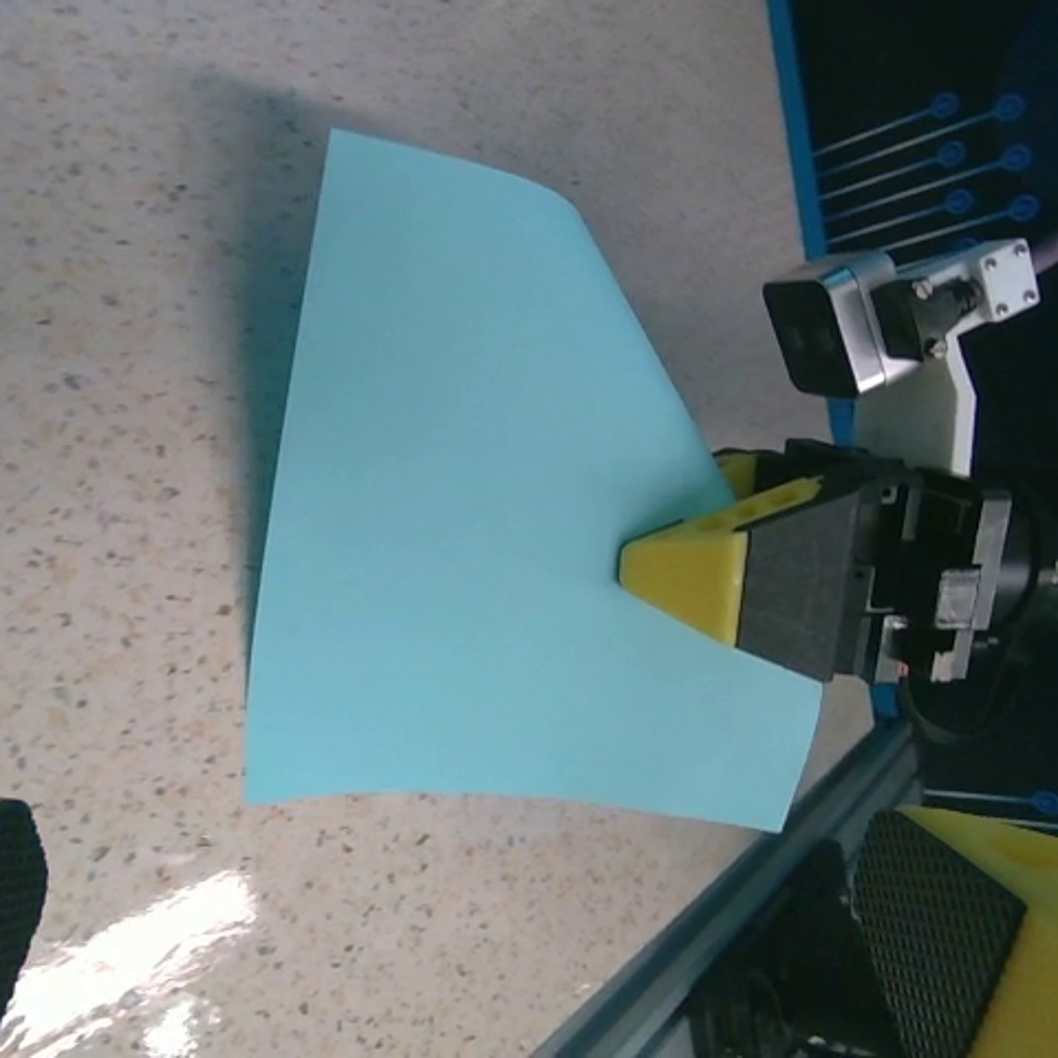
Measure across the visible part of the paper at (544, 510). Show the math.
Real size: about 18.7 cm
Edge pixels: (529, 795), (561, 199)
Apparent size = sqrt((561 - 529)^2 + (795 - 199)^2) = 597 px
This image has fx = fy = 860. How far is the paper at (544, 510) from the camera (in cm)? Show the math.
Depth = focal length * real size / apparent size = 860 * 18.7 / 597 = 26.9 cm
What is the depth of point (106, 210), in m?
0.232
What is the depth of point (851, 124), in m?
0.692
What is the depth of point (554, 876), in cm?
34.5
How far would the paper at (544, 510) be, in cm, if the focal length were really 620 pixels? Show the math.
Depth = focal length * real size / apparent size = 620 * 18.7 / 597 = 19.4 cm
